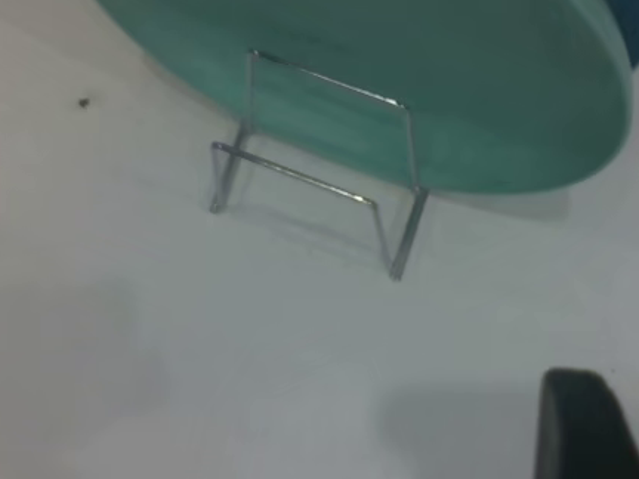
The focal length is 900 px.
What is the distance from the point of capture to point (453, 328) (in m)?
0.388

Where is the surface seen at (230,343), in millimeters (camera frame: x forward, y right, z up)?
(390, -38, -45)

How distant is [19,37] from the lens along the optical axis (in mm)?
423

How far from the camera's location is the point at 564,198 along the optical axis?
0.399 metres

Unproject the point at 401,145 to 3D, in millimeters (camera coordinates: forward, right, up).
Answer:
(383, 35, 40)

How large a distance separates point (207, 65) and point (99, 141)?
0.068 m

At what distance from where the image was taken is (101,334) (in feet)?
1.288

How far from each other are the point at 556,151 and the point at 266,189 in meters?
0.137

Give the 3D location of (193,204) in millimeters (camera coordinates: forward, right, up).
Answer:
(403, -56, 16)

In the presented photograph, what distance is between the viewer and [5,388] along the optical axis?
1.277 ft

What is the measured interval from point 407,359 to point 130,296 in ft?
0.403

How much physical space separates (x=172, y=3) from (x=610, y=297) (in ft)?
0.724

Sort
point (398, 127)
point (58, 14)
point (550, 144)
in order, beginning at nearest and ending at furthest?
1. point (550, 144)
2. point (398, 127)
3. point (58, 14)

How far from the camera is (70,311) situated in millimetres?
395

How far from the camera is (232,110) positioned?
397 mm

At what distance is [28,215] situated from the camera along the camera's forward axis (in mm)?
405

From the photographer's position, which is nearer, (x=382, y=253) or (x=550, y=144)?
(x=550, y=144)

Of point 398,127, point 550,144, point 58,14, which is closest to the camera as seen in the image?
point 550,144

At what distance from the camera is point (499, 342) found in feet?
1.266

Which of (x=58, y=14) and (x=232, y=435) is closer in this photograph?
(x=232, y=435)

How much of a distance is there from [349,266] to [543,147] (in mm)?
107

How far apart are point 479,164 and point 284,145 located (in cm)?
9.4
